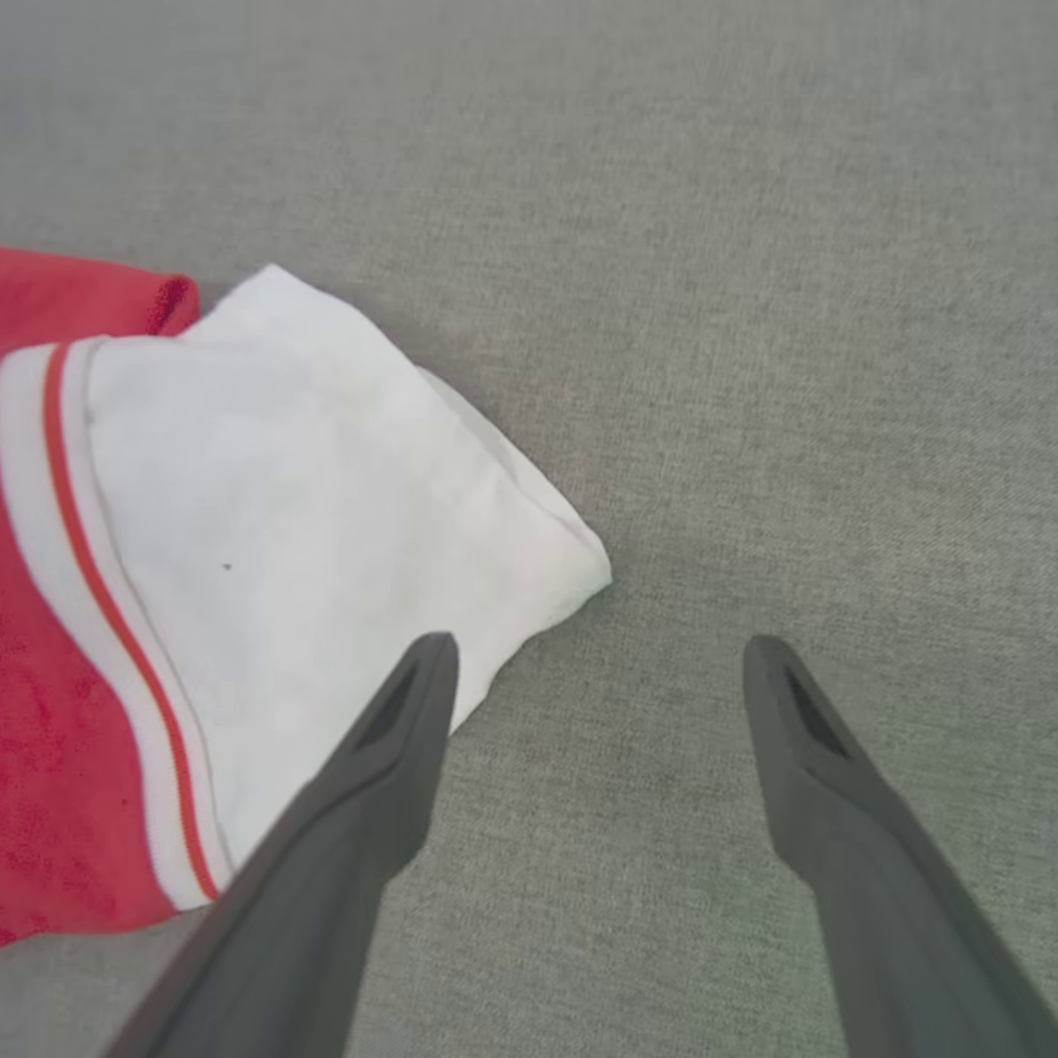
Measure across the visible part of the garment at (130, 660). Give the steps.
Physical size ~ 16.8 cm
Endpoints: (130, 269), (130, 927)
Size in pixels = 927 - 269 = 658 px
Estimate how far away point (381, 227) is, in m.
0.218
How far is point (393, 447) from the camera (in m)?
0.163
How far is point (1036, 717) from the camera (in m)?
0.157
